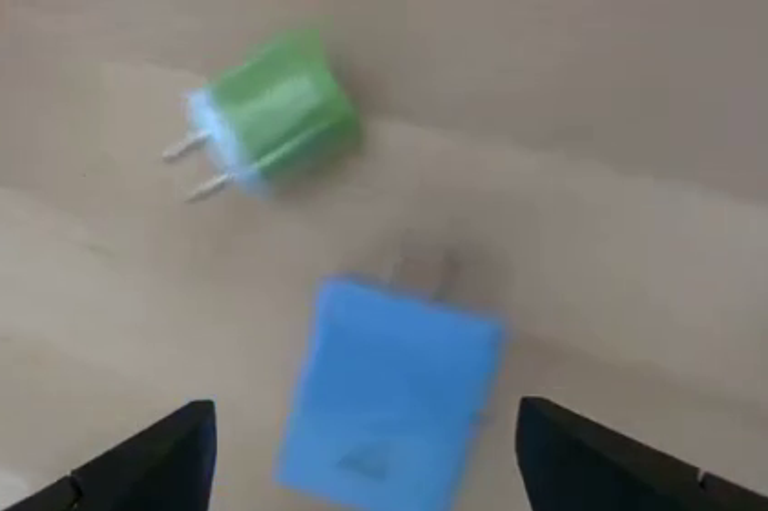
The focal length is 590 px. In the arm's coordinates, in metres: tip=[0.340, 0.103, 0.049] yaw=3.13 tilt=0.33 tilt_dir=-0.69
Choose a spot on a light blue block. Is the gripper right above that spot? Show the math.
Light blue block: pixel (402, 354)
Where the gripper would land: (397, 382)
Gap right in the image ≈ 0.001 m
Gap up in the image ≈ 0.006 m
Image right, in the arm's axes = (cos(yaw), sin(yaw)) = (cos(3.13), sin(3.13)) = (-1.000, 0.012)
Image up, in the arm's axes = (-sin(yaw), cos(yaw)) = (-0.012, -1.000)
Move = gap right × image right + gap up × image up = 0.001 × (-1.000, 0.012) + 0.006 × (-0.012, -1.000) = (-0.001, -0.006) m
New position = tip + move = (0.340, 0.103) + (-0.001, -0.006) = (0.339, 0.097) m
Length of the move = √((-0.001)² + (-0.006)²) = 0.006 m
Lined up (within 0.02 m)? 0.006 < 0.02, so yes
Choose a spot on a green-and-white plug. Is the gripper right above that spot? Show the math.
Green-and-white plug: pixel (272, 112)
Where the gripper would land: (397, 382)
Gap right in the image ≈ -0.031 m
Gap up in the image ≈ 0.063 m
Image right, in the arm's axes = (cos(yaw), sin(yaw)) = (cos(3.13), sin(3.13)) = (-1.000, 0.012)
Image up, in the arm's axes = (-sin(yaw), cos(yaw)) = (-0.012, -1.000)
Move = gap right × image right + gap up × image up = -0.031 × (-1.000, 0.012) + 0.063 × (-0.012, -1.000) = (0.030, -0.063) m
New position = tip + move = (0.340, 0.103) + (0.030, -0.063) = (0.370, 0.040) m
Length of the move = √(0.030² + (-0.063)²) = 0.070 m
Lined up (within 0.02 m)? 0.070 ≥ 0.02, so no
